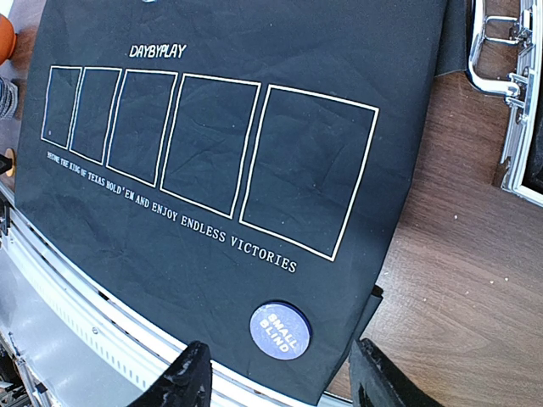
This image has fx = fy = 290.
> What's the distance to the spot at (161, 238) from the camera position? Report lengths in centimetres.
about 22.8 centimetres
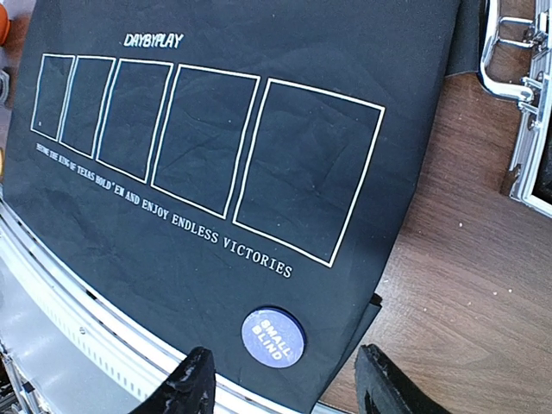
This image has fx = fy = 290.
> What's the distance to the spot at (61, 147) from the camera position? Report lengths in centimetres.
about 24.8 centimetres
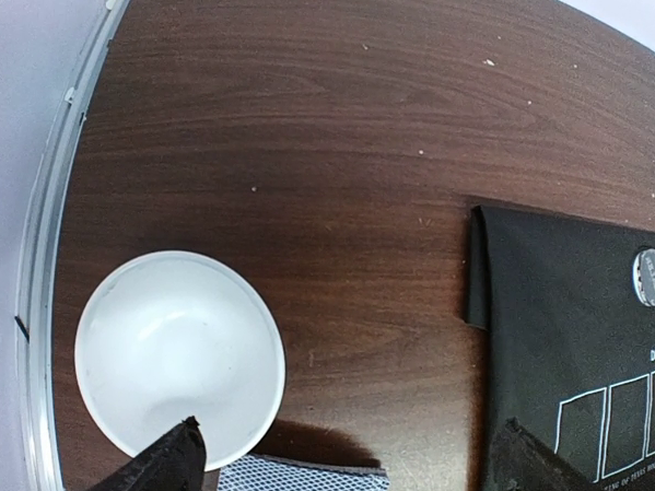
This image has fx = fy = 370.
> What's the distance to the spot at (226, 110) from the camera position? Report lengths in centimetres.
about 26.1 centimetres
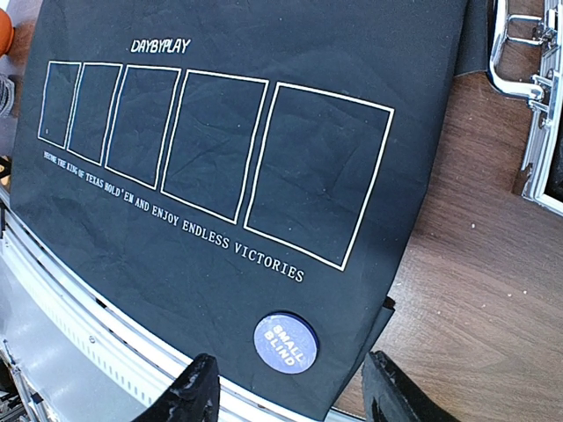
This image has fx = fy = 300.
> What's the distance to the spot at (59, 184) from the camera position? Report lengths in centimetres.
about 26.7 centimetres
